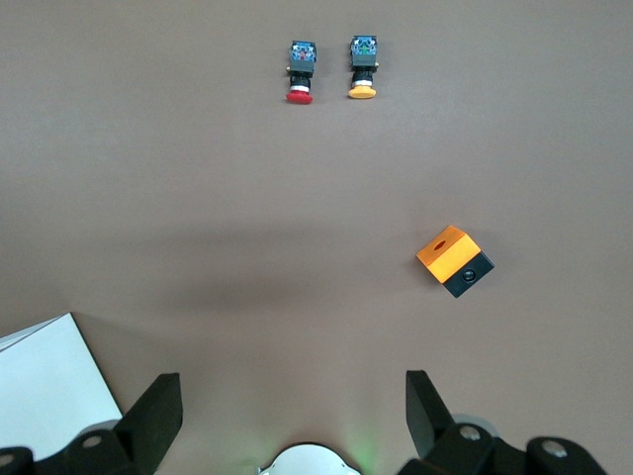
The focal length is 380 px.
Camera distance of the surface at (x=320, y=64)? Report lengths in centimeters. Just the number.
55.4

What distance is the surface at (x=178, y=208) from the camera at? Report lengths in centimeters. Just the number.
60.5

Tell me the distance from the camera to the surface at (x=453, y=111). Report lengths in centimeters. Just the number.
56.1

